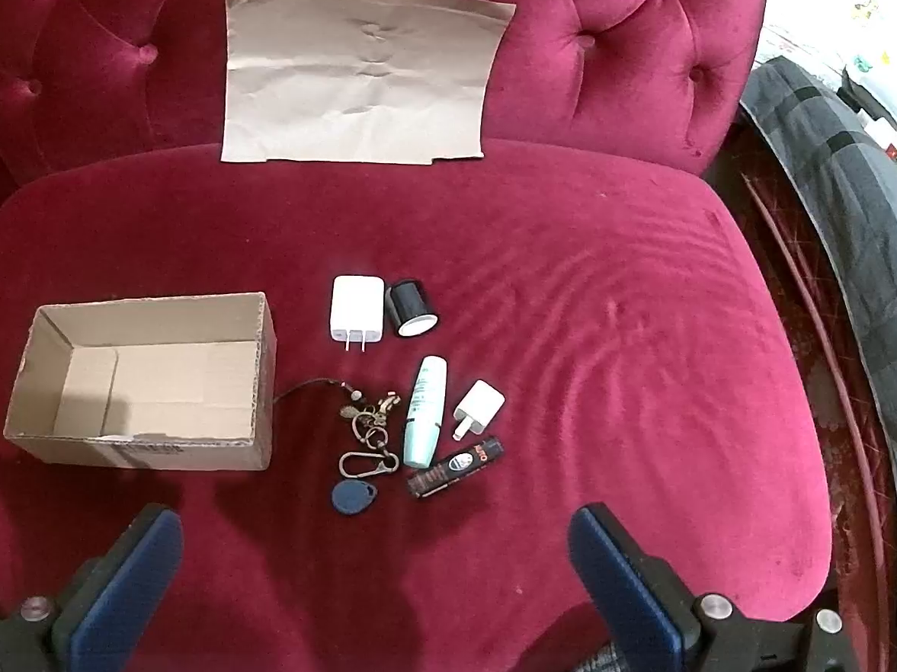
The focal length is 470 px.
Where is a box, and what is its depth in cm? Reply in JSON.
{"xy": [152, 381], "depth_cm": 36.5}
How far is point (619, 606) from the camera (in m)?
0.079
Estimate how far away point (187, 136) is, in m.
0.514
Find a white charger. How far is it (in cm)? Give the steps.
Position in the image: (356, 315)
Endpoints: (331, 312), (383, 312)
Size in the image = 383 - 331 = 52 px
Actual size ≈ 4.3 cm
Depth = focal length · actual size / size in the image = 470 · 4.3 / 52 = 38.9 cm
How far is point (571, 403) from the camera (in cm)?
37.3
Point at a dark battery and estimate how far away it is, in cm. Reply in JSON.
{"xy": [483, 453], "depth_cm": 34.3}
